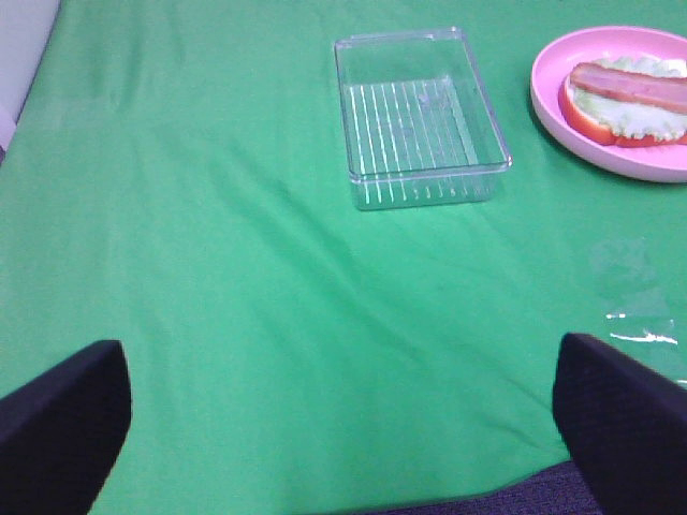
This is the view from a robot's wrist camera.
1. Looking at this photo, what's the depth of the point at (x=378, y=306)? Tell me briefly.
Roughly 16.1 inches.
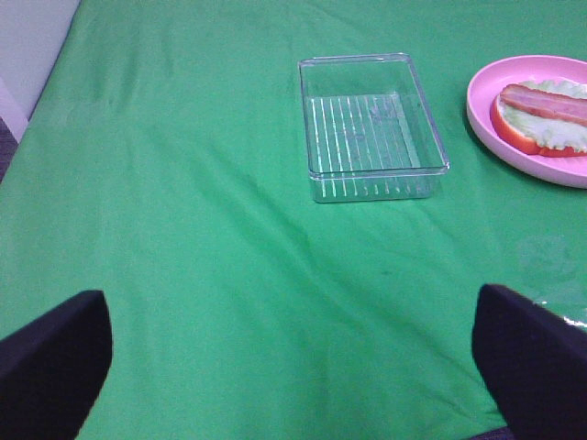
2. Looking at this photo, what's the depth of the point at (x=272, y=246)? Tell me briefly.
Roughly 16.9 inches.
